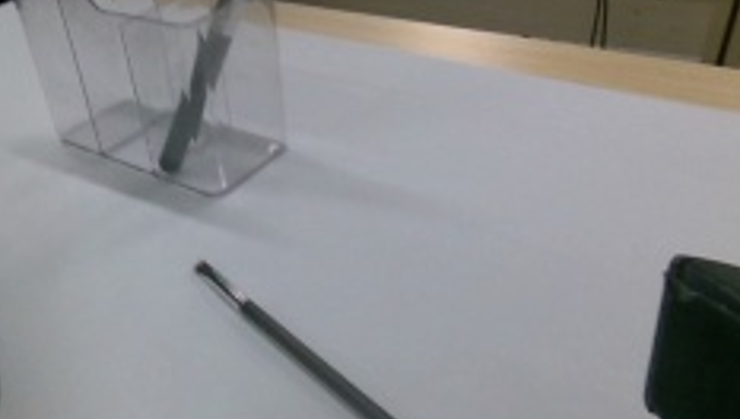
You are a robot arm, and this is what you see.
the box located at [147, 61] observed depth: 29 cm
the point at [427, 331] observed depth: 25 cm
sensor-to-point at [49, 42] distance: 33 cm
